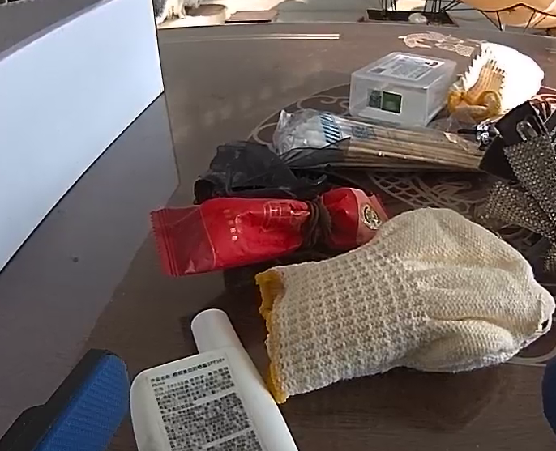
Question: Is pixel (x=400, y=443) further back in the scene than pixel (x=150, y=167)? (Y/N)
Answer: N

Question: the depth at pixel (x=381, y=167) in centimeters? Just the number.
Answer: 28.4

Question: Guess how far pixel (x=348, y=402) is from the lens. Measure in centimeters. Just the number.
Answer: 17.9

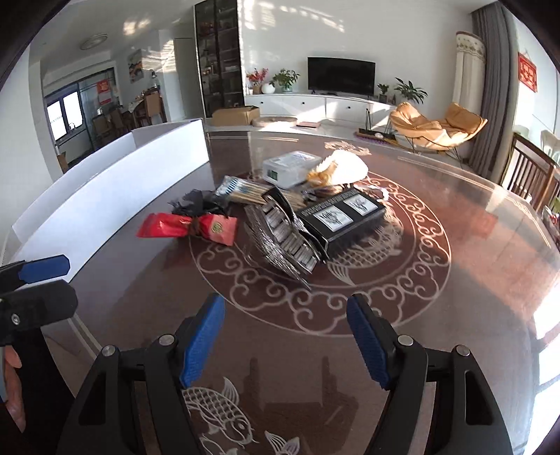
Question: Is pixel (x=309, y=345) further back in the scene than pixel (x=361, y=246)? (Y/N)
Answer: N

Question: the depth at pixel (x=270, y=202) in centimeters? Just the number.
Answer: 18.2

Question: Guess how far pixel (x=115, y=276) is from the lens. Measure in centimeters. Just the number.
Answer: 21.6

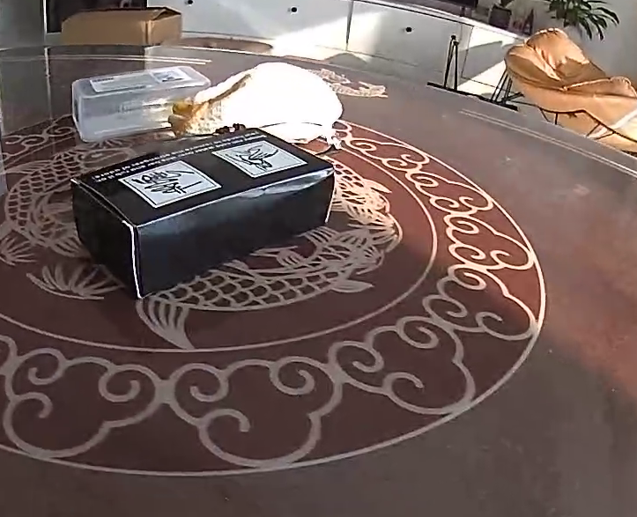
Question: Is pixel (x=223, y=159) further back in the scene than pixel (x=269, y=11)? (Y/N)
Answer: N

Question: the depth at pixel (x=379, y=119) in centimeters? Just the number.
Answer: 42.4

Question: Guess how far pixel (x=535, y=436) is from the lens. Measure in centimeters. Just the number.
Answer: 16.8

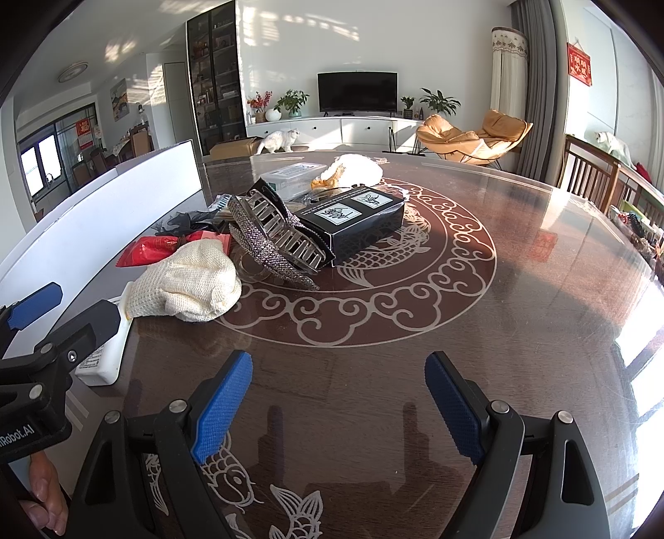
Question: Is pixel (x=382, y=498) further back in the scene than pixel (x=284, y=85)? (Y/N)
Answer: N

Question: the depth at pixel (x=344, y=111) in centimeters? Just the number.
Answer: 238.4

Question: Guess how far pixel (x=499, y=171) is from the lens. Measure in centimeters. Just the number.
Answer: 47.8

